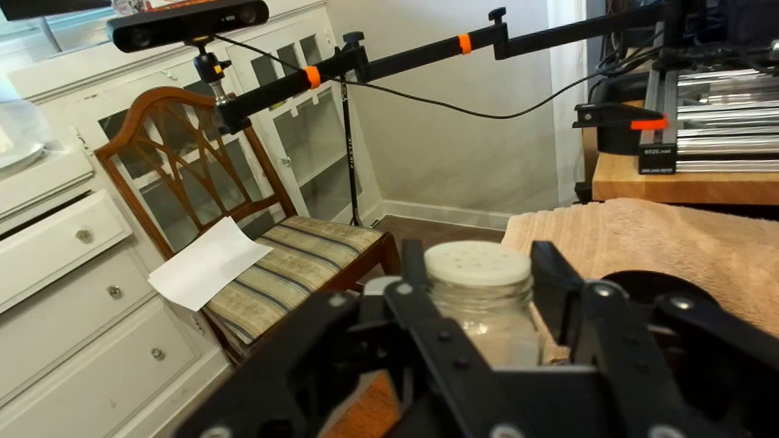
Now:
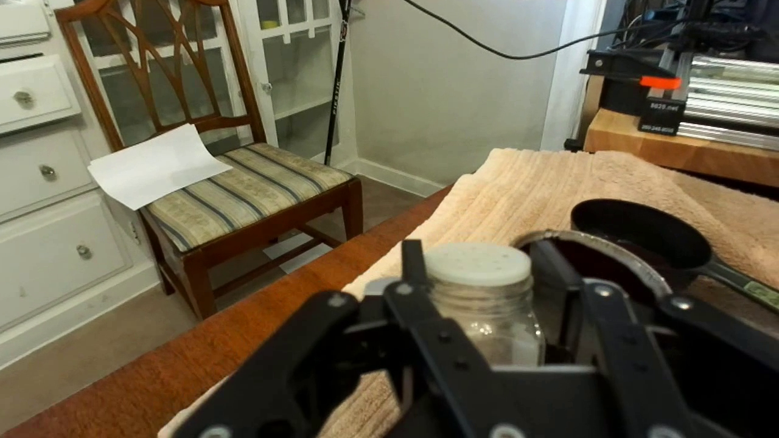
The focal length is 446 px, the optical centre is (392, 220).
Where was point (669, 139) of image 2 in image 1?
[670, 178]
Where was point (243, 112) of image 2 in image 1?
[270, 191]
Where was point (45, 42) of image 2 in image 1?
[92, 179]
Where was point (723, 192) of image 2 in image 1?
[732, 222]
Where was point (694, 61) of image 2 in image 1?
[679, 82]
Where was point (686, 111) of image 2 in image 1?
[679, 151]
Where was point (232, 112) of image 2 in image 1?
[260, 192]
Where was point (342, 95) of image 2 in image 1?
[356, 148]
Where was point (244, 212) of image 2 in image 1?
[294, 292]
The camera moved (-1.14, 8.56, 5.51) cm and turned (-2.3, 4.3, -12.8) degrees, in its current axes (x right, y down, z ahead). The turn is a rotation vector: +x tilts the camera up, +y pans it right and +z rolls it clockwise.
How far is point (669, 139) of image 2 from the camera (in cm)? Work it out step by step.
Same point in image 1: (670, 178)
Lens distortion: small
Corrected for the turn = (670, 178) rotated by (2.3, -4.3, 12.8) degrees = (630, 219)
Shift in y = 219 - 139 = 80 px
Pixels from centre = 219 - 220 = -1 px
Depth = (focal length · move down - pixels from centre · move ahead) / shift = (446 · 8.56 - (-1) · 5.51) / 80 = (3817.76 - (-5.51)) / 80 = 3823.27 / 80 = 47.8 cm
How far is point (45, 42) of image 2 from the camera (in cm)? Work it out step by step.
Same point in image 1: (92, 179)
Lens distortion: small
Corrected for the turn = (92, 179) rotated by (2.3, -4.3, 12.8) degrees = (58, 85)
Shift in y = 85 - 42 = 43 px
Pixels from centre = 85 - 220 = -135 px
Depth = (focal length · move down - pixels from centre · move ahead) / shift = (446 · 8.56 - (-135) · 5.51) / 43 = (3817.76 - (-743.85)) / 43 = 4561.61 / 43 = 106.1 cm
